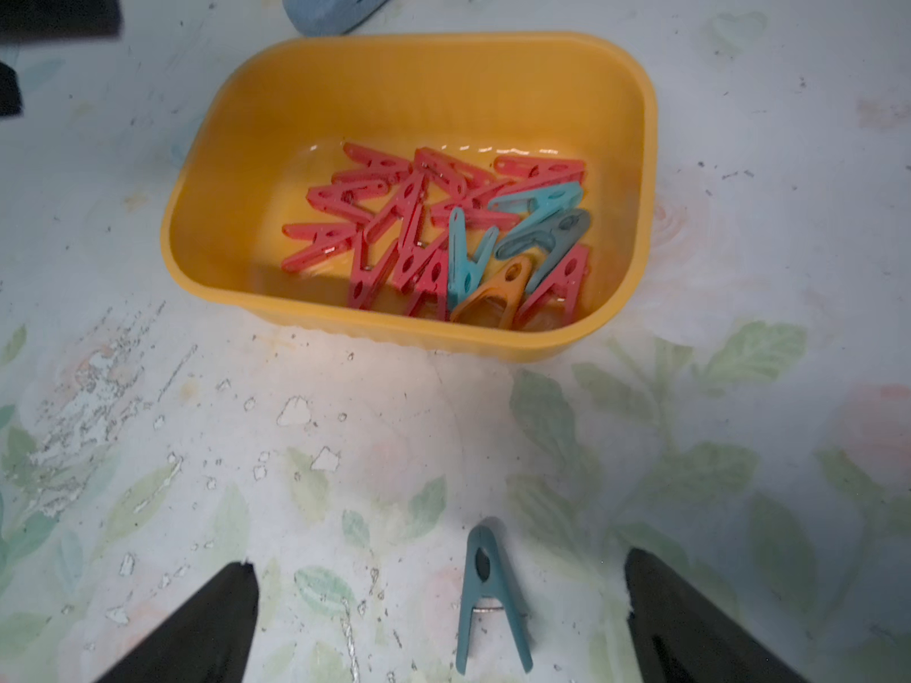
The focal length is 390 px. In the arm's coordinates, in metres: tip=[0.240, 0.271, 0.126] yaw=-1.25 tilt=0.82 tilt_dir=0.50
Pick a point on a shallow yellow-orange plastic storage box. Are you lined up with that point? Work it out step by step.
Shallow yellow-orange plastic storage box: at (480, 95)
Going straight down, the gripper lands at: (469, 536)
Offset right in the picture ≈ 0.015 m
Offset up in the picture ≈ 0.241 m
Picture right, in the arm's axes = (cos(yaw), sin(yaw)) = (cos(-1.25), sin(-1.25)) = (0.315, -0.949)
Picture up, in the arm's axes = (-sin(yaw), cos(yaw)) = (0.949, 0.315)
Move = offset right × picture right + offset up × picture up = 0.015 × (0.315, -0.949) + 0.241 × (0.949, 0.315) = (0.233, 0.062) m
New position = tip + move = (0.240, 0.271) + (0.233, 0.062) = (0.473, 0.333) m
Length of the move = √(0.233² + 0.062²) = 0.241 m
Lined up (within 0.02 m)? 0.241 ≥ 0.02, so no
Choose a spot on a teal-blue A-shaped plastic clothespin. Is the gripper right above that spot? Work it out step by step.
Teal-blue A-shaped plastic clothespin: at (488, 581)
Going straight down, the gripper lands at: (469, 536)
Offset right in the picture ≈ 0.009 m
Offset up in the picture ≈ -0.018 m
Picture right, in the arm's axes = (cos(yaw), sin(yaw)) = (cos(-1.25), sin(-1.25)) = (0.315, -0.949)
Picture up, in the arm's axes = (-sin(yaw), cos(yaw)) = (0.949, 0.315)
Move = offset right × picture right + offset up × picture up = 0.009 × (0.315, -0.949) + (-0.018) × (0.949, 0.315) = (-0.014, -0.014) m
New position = tip + move = (0.240, 0.271) + (-0.014, -0.014) = (0.226, 0.257) m
Length of the move = √((-0.014)² + (-0.014)²) = 0.01980 m
Lined up (within 0.02 m)? 0.01980 < 0.02, so yes
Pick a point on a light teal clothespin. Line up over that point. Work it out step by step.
Light teal clothespin: at (465, 268)
Going straight down, the gripper lands at: (469, 536)
Offset right in the picture ≈ 0.001 m
Offset up in the picture ≈ 0.138 m
Picture right, in the arm's axes = (cos(yaw), sin(yaw)) = (cos(-1.25), sin(-1.25)) = (0.315, -0.949)
Picture up, in the arm's axes = (-sin(yaw), cos(yaw)) = (0.949, 0.315)
Move = offset right × picture right + offset up × picture up = 0.001 × (0.315, -0.949) + 0.138 × (0.949, 0.315) = (0.131, 0.043) m
New position = tip + move = (0.240, 0.271) + (0.131, 0.043) = (0.371, 0.314) m
Length of the move = √(0.131² + 0.043²) = 0.138 m
Lined up already (within 0.02 m)? 0.138 ≥ 0.02, so no
